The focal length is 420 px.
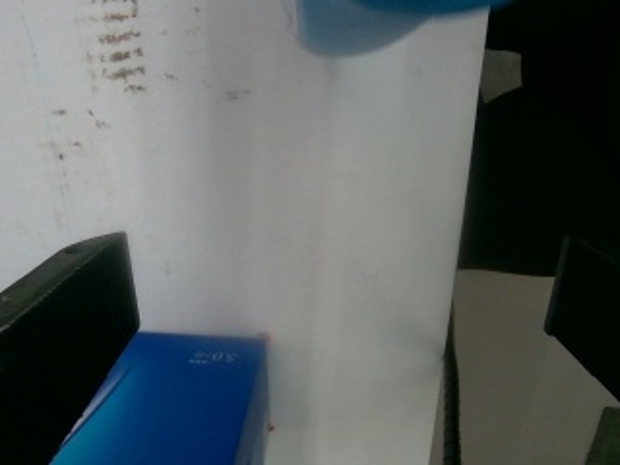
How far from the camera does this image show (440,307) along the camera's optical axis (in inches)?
12.99

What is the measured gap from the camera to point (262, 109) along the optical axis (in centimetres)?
28.7

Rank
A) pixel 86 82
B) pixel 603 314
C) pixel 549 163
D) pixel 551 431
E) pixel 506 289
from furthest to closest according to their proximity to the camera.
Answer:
pixel 551 431
pixel 506 289
pixel 549 163
pixel 86 82
pixel 603 314

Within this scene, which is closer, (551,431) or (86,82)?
(86,82)

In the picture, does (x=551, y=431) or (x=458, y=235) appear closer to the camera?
(x=458, y=235)

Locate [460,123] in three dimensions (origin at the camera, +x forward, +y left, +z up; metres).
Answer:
(0.286, -0.101, 0.074)

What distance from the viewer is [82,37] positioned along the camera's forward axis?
276 millimetres

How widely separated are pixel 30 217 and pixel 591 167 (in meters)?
0.48

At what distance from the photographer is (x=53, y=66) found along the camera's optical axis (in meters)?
0.28

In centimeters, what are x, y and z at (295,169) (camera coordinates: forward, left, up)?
(30.0, 1.1, 4.5)

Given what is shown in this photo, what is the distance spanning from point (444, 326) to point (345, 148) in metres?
0.16

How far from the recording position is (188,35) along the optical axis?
27.3 cm

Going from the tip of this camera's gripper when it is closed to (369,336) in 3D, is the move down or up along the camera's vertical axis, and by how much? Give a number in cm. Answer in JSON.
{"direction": "down", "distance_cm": 7.6}

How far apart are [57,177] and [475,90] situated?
304 millimetres

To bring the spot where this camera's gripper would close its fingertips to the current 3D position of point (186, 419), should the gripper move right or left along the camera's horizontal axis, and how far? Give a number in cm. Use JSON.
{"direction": "left", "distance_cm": 8.3}

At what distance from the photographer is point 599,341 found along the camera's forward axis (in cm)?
8.2

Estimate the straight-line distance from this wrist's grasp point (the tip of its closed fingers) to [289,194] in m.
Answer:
0.20

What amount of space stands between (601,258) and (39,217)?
357 millimetres

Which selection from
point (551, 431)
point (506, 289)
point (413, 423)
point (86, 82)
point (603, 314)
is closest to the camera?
point (603, 314)

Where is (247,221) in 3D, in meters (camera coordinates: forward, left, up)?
(0.314, 0.047, 0.008)

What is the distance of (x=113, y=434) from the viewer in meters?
0.24

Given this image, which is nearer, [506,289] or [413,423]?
[413,423]

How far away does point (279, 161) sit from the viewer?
298 mm

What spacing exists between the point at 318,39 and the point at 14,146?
9.18 inches

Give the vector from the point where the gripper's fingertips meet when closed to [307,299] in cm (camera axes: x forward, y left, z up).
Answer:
(21.9, 0.9, -4.5)

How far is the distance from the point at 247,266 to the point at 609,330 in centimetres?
26.7

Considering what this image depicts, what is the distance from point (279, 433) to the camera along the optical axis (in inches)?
14.85
